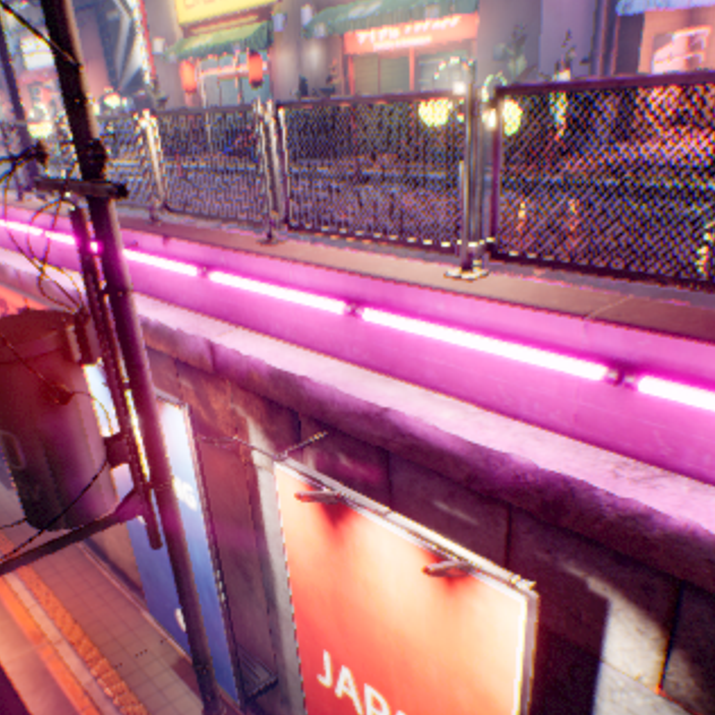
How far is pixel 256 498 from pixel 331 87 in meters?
15.9

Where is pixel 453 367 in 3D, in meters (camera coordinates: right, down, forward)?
(0.70, 0.13, 5.75)

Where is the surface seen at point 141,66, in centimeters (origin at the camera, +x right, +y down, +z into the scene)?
(-963, -1236, 3332)

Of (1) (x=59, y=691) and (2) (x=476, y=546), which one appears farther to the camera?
(1) (x=59, y=691)

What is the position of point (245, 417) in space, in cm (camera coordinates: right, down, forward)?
(-122, 67, 768)

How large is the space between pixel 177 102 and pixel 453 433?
2518cm

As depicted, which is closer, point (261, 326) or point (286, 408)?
point (286, 408)

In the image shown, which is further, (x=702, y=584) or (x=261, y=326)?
(x=261, y=326)

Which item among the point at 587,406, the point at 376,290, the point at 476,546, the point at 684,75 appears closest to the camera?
the point at 684,75

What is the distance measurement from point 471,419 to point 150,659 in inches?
351

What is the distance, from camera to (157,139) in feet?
29.7

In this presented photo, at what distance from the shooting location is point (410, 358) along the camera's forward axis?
19.9ft

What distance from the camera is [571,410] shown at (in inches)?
199

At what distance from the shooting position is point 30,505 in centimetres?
547

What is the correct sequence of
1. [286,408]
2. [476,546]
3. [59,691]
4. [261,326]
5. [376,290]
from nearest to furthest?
[476,546]
[376,290]
[286,408]
[261,326]
[59,691]

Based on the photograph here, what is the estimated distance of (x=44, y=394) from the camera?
16.9 feet

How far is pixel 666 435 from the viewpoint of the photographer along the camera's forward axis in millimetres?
4610

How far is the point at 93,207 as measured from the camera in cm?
552

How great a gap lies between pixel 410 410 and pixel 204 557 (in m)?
3.91

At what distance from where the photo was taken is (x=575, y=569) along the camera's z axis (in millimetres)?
4902

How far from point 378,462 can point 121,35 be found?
33.2 meters

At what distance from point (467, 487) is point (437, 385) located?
0.89 metres

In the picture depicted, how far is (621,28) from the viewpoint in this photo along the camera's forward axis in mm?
18027
